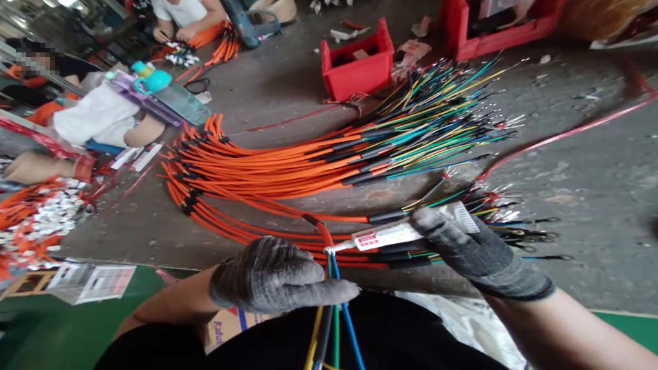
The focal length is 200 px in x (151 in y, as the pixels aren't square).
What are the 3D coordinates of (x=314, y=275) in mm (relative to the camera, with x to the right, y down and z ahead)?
(-11, 90, 143)

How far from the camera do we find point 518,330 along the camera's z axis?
22.5 centimetres

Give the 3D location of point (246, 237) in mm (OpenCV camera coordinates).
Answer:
(-197, 169, 443)

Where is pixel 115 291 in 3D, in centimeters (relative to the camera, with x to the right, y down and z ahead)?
(-161.8, 107.5, 117.1)

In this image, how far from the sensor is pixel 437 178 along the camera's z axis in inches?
17.50

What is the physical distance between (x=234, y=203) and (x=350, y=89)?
0.498 m

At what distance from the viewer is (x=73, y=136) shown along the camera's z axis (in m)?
0.632

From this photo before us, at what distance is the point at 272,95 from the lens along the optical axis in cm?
72.8

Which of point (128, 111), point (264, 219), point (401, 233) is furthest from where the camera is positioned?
point (128, 111)

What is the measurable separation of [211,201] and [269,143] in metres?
0.280

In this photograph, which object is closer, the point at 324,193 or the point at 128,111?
the point at 324,193

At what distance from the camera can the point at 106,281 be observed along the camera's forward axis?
1141mm

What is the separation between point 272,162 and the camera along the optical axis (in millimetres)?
497

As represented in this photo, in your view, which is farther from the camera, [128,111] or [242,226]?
[128,111]

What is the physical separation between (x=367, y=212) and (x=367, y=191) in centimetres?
6.5

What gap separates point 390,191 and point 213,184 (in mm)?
438

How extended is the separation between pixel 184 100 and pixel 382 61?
636 millimetres

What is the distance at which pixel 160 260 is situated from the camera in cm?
47.0

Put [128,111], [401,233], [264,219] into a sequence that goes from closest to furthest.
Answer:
[401,233] → [264,219] → [128,111]

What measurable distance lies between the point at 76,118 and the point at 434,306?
4.028ft

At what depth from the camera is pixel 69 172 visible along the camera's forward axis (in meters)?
0.822

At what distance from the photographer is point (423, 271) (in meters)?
0.344
